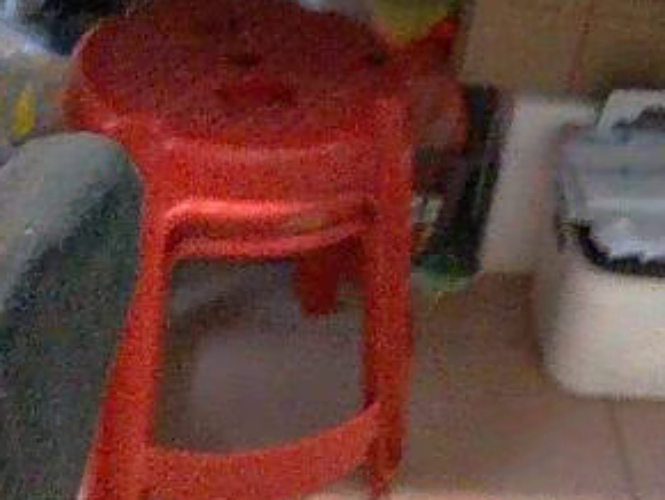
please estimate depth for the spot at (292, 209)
737 millimeters.

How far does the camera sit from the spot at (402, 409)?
941 millimeters.

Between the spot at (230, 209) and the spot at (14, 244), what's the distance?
653 millimeters.

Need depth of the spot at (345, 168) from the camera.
761 millimeters.

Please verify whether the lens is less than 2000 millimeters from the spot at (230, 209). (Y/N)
Y.

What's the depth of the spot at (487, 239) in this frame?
1260 millimeters.

